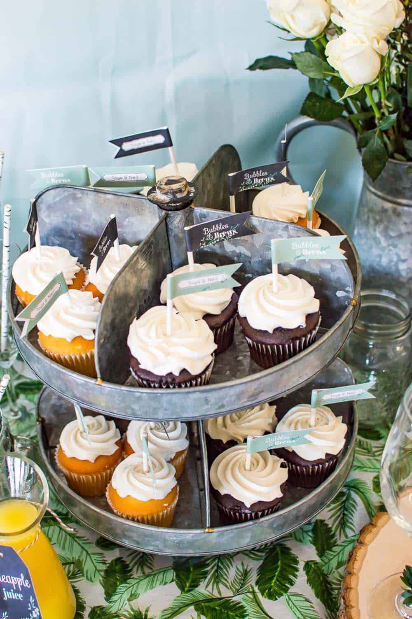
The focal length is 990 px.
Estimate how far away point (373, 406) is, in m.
1.073
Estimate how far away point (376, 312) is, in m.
1.092
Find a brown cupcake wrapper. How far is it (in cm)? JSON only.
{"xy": [180, 385], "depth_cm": 83.7}
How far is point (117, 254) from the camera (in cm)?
93.3
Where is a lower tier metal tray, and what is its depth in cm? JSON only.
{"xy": [195, 490], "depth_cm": 95.2}
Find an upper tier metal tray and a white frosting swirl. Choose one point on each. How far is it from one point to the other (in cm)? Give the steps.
Upper tier metal tray: pixel (142, 292), depth ≈ 89.3 cm
White frosting swirl: pixel (173, 346), depth ≈ 83.6 cm
Offset across the image ≈ 5.5 cm
Depth offset = 89.3 − 83.6 = 5.7 cm
Total distance = √(offset across the image² + depth offset²) = √(5.5² + 5.7²) = 7.9 cm
